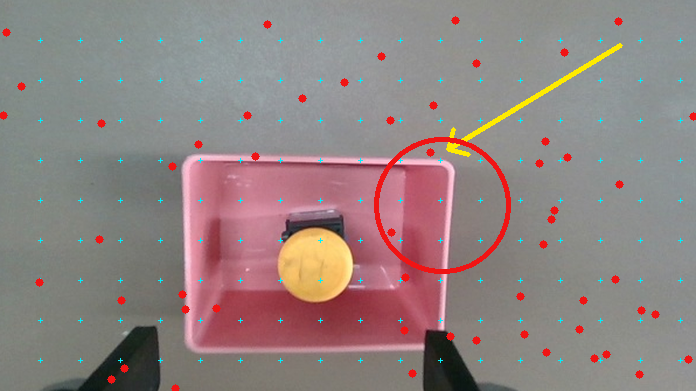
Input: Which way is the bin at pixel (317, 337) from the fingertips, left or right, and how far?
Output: The lateral move that lines the hand up with the bin at pixel (317, 337) is 0.7 cm right.
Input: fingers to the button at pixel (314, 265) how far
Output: The straight-line distance between the gripper tips and the button at pixel (314, 265) is 7.0 cm.
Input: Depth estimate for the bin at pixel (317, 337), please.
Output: The range from the camera to the bin at pixel (317, 337) is 26.3 cm.
